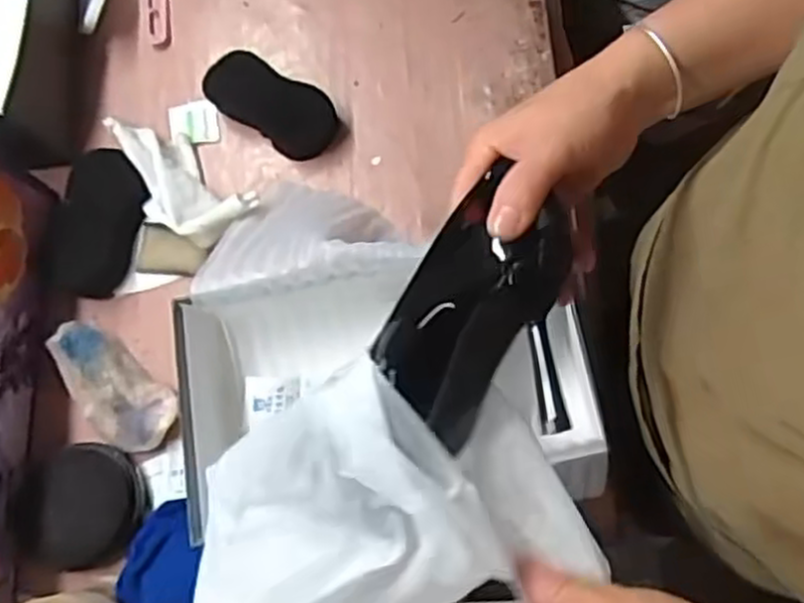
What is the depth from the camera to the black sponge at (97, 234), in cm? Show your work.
Opposite edges: (115, 148), (74, 298)
Real size parallel to the image plane ~ 13.6 cm
Apparent size = sqrt((115 - 74)**2 + (298 - 148)**2) = 156 px
Focal length ~ 770 px
Distance from the camera = focal length * real size / apparent size = 770 * 13.6 / 156 = 67.1 cm
